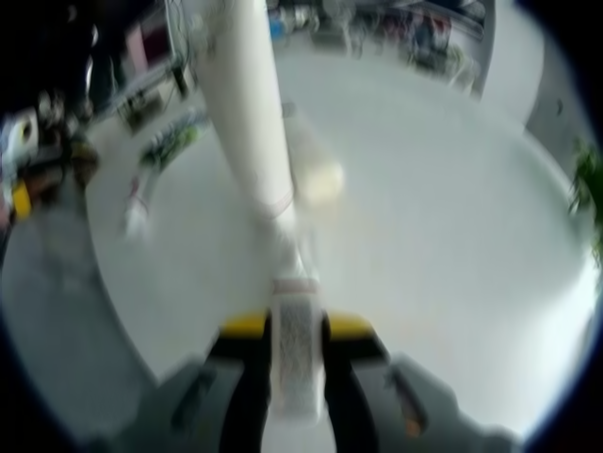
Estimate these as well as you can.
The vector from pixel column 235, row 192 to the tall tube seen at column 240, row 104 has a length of 5.1 in.
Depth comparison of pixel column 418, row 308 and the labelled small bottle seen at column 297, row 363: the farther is pixel column 418, row 308.
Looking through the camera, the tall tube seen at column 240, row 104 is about 3.0 in away.
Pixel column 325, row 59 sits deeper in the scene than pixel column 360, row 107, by 10.0 in.
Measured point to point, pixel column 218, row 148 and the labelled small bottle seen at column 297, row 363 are 10.5 in apart.
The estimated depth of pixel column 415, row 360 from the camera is 4.0 in.
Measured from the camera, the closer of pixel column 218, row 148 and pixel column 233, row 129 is pixel column 233, row 129.
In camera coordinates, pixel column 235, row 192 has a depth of 7.8 in.
